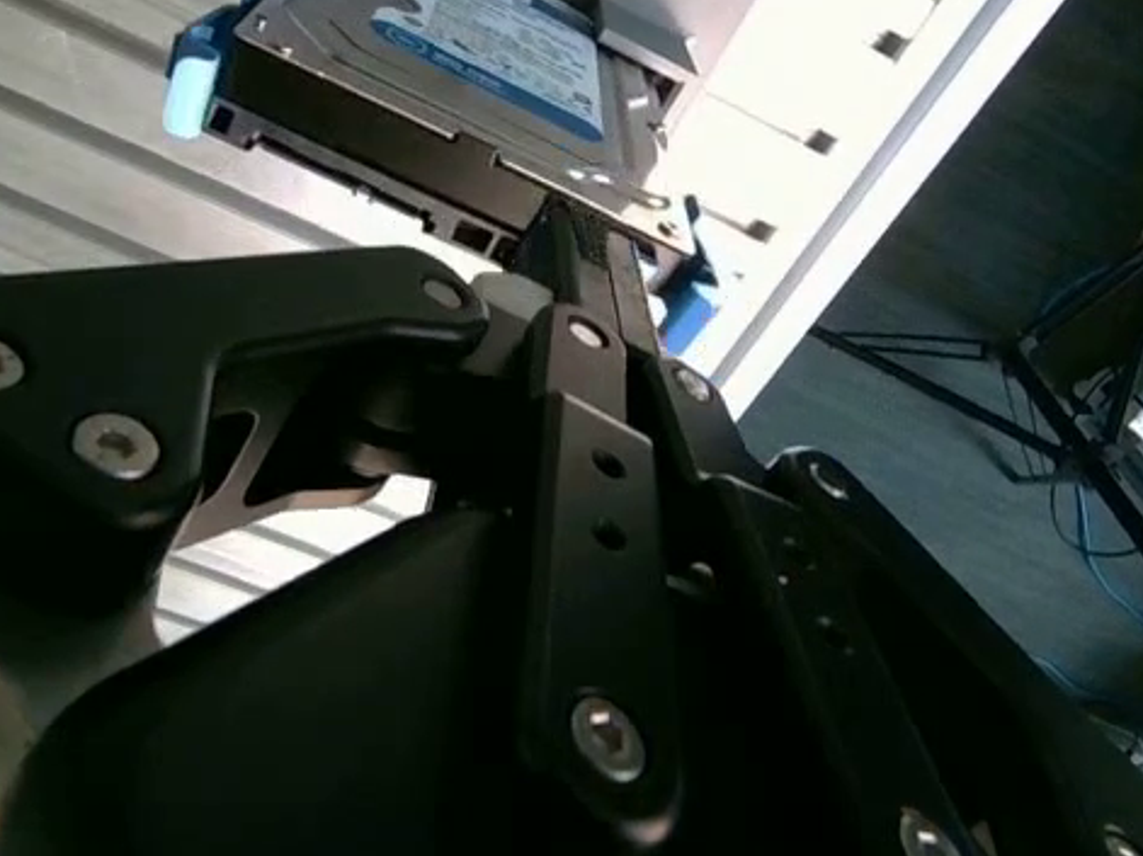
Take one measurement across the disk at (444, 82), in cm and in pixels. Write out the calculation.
Actual size ≈ 9.6 cm
Opposite edges: (252, 8), (655, 163)
Size in the image = √((655 − 252)² + (163 − 8)²) = 432 px
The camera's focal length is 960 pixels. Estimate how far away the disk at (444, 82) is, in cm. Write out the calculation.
Depth = focal length × actual size ÷ size in the image = 960 × 9.6 ÷ 432 = 21.3 cm
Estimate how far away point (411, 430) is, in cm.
11.3
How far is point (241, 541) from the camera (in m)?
0.457
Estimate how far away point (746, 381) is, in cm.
39.9
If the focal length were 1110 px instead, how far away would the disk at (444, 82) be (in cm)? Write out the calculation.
Depth = focal length × actual size ÷ size in the image = 1110 × 9.6 ÷ 432 = 24.7 cm
